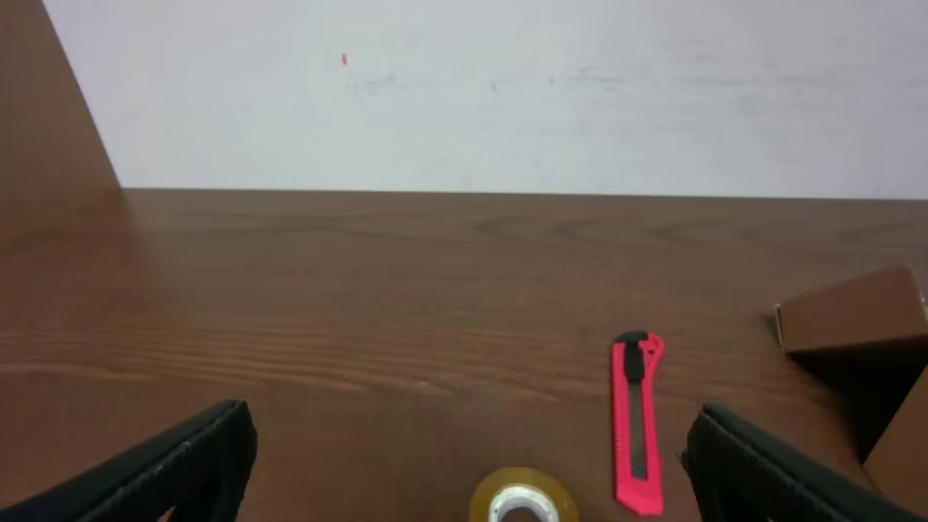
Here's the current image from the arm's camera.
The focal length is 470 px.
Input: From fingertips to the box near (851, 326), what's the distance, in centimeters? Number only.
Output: 29.7
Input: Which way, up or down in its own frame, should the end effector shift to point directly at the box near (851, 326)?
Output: down
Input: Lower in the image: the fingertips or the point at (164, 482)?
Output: the point at (164, 482)
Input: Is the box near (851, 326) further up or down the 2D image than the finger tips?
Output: up
